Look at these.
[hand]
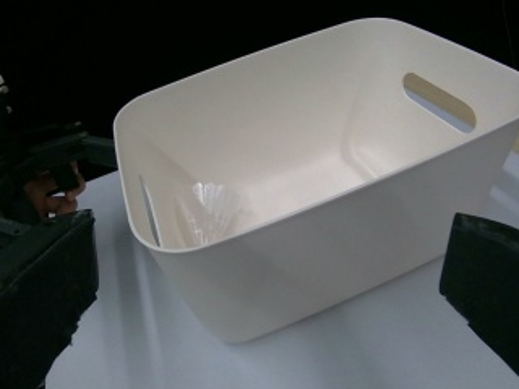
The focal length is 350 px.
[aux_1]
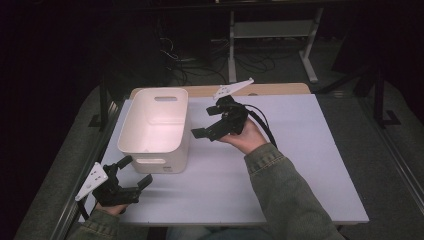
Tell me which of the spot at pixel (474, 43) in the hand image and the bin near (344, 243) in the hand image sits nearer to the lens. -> bin near (344, 243) in the hand image
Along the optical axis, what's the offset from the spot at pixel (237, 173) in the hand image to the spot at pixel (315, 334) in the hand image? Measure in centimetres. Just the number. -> -10.1
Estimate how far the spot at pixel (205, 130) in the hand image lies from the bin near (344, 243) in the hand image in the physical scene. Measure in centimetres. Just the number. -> 18.2
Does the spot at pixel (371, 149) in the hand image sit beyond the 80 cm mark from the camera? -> no
